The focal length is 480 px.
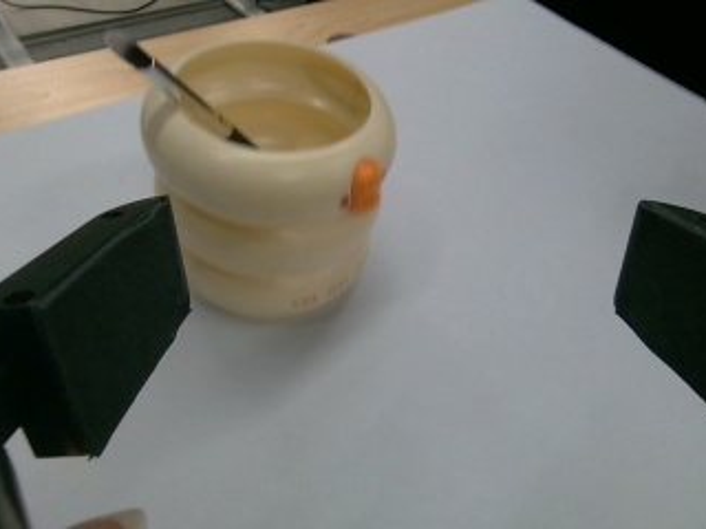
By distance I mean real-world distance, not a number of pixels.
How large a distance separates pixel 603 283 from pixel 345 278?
170 mm

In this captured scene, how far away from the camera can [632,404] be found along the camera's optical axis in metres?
0.24

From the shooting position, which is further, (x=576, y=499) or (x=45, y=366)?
(x=576, y=499)

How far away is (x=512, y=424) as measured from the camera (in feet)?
0.73

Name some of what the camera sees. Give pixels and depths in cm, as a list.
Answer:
- cup (272, 186): 16.9 cm

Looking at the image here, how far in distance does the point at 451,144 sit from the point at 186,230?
223 mm

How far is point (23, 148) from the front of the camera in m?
0.28

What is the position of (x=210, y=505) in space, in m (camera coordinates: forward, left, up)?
(0.186, 0.055, -0.093)

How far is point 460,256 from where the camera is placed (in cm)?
28.5

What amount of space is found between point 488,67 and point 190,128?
35.2cm

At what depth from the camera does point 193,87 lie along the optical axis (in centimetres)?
20.6

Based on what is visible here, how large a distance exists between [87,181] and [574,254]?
298mm

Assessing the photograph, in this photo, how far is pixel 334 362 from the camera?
231 mm

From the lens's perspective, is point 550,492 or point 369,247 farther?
point 369,247

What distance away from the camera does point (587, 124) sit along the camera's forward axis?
15.98 inches

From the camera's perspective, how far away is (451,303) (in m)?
0.26

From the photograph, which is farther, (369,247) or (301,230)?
(369,247)

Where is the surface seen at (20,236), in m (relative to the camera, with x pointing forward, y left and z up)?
(0.248, 0.167, 0.014)
